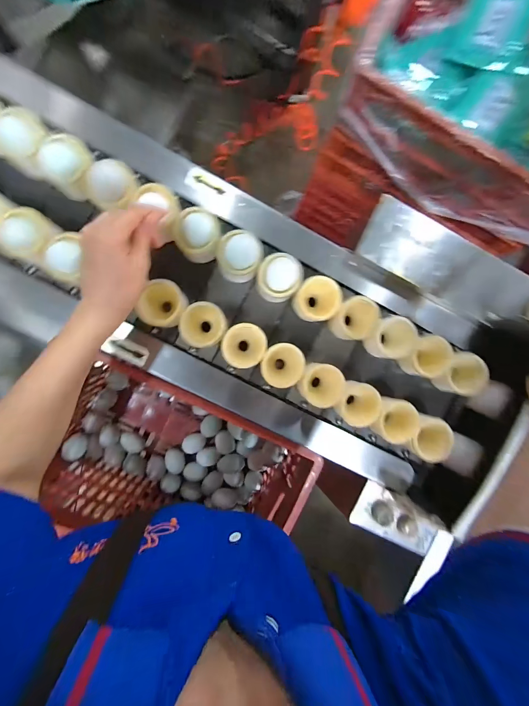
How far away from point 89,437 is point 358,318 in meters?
0.60

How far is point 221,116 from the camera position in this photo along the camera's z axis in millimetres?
1383

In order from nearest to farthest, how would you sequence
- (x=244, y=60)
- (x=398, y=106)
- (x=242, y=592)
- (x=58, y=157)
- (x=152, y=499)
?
(x=242, y=592) < (x=58, y=157) < (x=398, y=106) < (x=152, y=499) < (x=244, y=60)

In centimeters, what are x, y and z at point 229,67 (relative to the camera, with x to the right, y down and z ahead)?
(-15.7, -127.2, 128.1)

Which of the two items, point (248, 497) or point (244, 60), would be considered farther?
point (244, 60)

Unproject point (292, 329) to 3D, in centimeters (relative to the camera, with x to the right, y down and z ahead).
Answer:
(4.7, -3.9, 47.9)

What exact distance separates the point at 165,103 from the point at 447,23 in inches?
50.97

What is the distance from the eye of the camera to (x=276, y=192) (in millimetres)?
1431

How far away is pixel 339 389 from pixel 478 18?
65.8 centimetres

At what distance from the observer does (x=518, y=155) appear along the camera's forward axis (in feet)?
1.79

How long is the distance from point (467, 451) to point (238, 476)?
46.0 centimetres

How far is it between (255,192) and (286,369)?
52.16 inches

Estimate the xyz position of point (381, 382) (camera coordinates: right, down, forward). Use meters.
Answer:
(0.193, 0.049, 0.475)

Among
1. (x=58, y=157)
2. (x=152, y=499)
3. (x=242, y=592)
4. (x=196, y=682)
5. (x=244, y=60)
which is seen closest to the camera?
(x=196, y=682)

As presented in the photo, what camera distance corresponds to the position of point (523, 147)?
0.53 m

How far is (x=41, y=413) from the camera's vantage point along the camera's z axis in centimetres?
29.0

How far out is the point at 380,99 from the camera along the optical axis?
451 millimetres

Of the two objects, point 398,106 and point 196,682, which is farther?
point 398,106

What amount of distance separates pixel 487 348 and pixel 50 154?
27.24 inches

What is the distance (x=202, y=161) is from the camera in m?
1.47

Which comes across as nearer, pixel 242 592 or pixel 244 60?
pixel 242 592

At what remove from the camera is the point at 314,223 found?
0.88 m

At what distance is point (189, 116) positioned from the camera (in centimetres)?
135.9
